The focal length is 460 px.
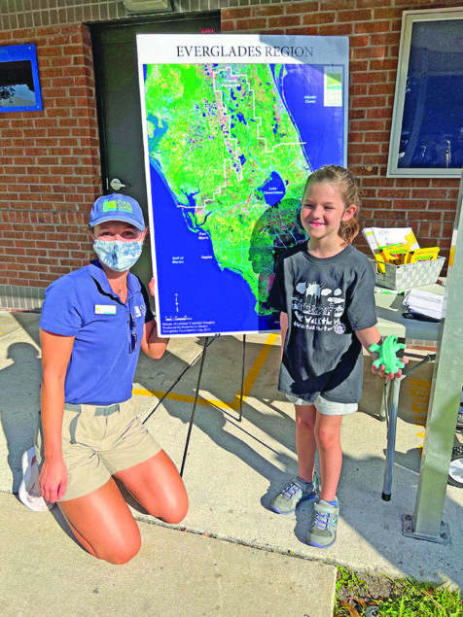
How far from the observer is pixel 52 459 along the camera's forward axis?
84.9 inches

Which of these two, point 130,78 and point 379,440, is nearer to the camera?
point 379,440

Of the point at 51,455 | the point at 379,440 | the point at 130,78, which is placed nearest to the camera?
the point at 51,455

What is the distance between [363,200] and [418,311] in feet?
6.98

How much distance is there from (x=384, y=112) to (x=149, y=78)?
2751mm

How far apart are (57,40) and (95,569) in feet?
16.9

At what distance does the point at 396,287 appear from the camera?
324 cm

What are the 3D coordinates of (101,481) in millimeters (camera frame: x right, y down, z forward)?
(-648, 864, 2314)

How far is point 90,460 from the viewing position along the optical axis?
7.73 feet

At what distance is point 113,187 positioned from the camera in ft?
17.7

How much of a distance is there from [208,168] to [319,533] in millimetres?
2039

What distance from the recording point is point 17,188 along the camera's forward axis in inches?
221

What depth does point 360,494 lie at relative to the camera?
9.07 feet

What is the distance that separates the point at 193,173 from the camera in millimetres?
2607

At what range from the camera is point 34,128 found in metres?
5.35

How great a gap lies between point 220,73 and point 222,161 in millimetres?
454

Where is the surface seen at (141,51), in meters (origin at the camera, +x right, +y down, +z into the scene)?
(-0.47, -1.34, 2.40)

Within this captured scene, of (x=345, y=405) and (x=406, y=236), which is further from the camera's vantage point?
(x=406, y=236)

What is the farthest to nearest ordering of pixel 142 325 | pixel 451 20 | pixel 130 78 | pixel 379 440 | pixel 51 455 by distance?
1. pixel 130 78
2. pixel 451 20
3. pixel 379 440
4. pixel 142 325
5. pixel 51 455

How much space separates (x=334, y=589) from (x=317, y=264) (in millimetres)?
1504

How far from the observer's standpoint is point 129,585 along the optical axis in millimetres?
2146

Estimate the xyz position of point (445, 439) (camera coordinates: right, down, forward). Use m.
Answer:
(1.03, 0.63, 2.23)

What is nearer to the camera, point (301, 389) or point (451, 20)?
point (301, 389)
